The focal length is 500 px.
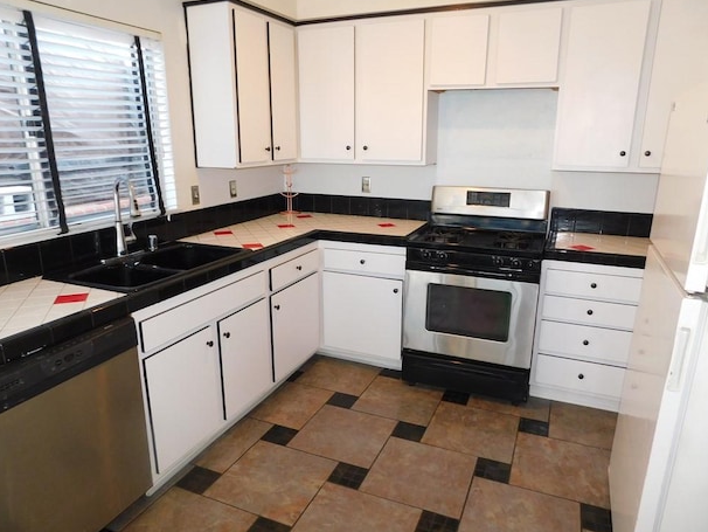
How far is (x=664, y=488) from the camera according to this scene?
144cm

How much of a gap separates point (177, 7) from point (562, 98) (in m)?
2.24

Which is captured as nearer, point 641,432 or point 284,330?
point 641,432

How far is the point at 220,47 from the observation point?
111 inches

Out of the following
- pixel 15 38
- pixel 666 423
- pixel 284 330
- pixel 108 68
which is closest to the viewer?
pixel 666 423

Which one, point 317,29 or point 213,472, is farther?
point 317,29

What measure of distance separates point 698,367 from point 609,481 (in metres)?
1.19

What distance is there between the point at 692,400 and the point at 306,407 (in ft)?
6.63

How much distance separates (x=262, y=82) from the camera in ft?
10.2

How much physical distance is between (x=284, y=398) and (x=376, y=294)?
0.87 meters

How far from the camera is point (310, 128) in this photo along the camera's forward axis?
353 cm

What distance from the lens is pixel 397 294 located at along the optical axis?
3165 millimetres

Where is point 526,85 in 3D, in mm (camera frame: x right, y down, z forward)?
(1013, -1057, 2937)

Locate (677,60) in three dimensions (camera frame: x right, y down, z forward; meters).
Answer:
(1.69, -1.08, 2.62)

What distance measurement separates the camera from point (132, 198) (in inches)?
94.1

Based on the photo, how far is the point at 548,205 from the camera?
319 centimetres

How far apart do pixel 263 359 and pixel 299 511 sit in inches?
36.4

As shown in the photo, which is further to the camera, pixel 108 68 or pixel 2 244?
pixel 108 68

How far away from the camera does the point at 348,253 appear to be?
10.7 feet

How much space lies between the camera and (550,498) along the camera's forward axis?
7.23ft

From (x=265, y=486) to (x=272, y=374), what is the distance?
0.78m

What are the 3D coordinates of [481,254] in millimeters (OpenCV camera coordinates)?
(733, -67, 2856)

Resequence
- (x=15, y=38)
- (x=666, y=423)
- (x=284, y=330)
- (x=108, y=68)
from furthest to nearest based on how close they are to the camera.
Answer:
(x=284, y=330), (x=108, y=68), (x=15, y=38), (x=666, y=423)
